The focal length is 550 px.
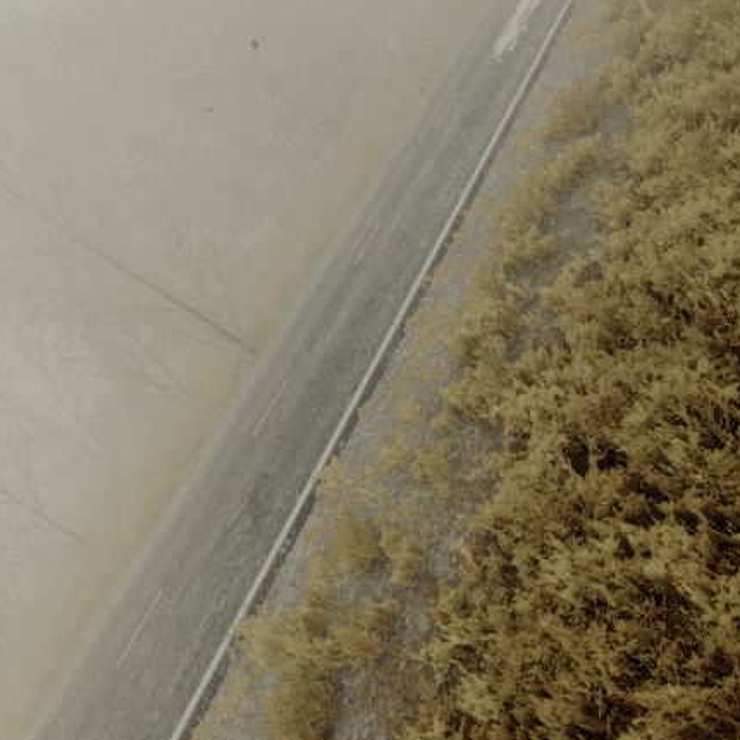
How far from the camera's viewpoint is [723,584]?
135 inches

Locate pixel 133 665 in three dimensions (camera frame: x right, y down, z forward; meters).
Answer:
(-4.13, 5.13, 9.21)

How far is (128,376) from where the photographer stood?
840 inches

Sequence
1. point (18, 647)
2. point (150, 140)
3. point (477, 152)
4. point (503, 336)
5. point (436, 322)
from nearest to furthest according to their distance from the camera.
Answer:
point (503, 336)
point (436, 322)
point (477, 152)
point (18, 647)
point (150, 140)

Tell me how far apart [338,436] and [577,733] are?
5.43 metres

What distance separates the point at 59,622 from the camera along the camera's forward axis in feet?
51.1

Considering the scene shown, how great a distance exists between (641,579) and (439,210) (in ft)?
28.4

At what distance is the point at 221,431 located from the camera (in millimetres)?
14949

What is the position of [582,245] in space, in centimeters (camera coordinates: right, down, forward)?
(249, -150, 689)

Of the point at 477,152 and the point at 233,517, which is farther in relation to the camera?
the point at 477,152

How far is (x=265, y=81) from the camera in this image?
31513 millimetres

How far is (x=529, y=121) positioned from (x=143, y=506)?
47.4ft

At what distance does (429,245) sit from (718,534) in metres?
7.64

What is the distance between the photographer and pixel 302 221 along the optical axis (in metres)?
27.3

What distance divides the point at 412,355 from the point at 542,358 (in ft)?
9.90

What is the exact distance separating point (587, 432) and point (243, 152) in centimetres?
3143

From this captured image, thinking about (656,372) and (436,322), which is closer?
(656,372)

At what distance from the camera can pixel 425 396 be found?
754cm

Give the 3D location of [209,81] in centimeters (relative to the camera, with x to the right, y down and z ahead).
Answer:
(-835, -1487, 2750)

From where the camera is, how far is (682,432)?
13.7 feet

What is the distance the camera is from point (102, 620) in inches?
535

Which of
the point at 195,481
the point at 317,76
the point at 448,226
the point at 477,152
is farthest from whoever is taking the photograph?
the point at 317,76

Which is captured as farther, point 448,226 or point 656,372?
point 448,226
